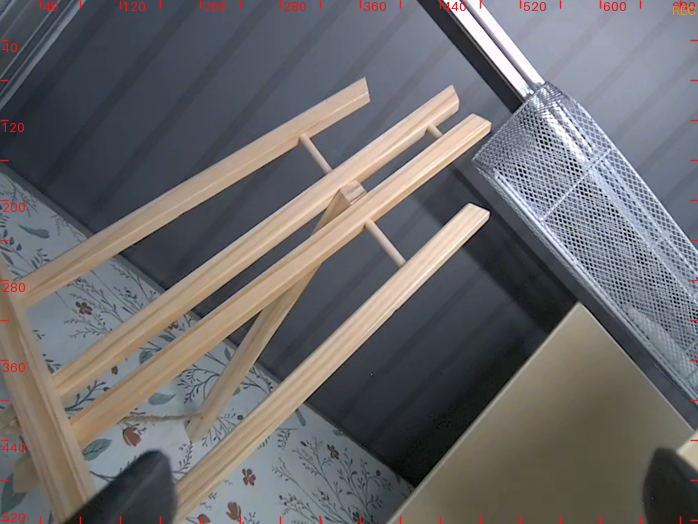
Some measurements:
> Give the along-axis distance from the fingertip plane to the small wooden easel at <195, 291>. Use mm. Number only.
187
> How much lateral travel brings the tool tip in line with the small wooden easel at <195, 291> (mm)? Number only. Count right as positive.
-133
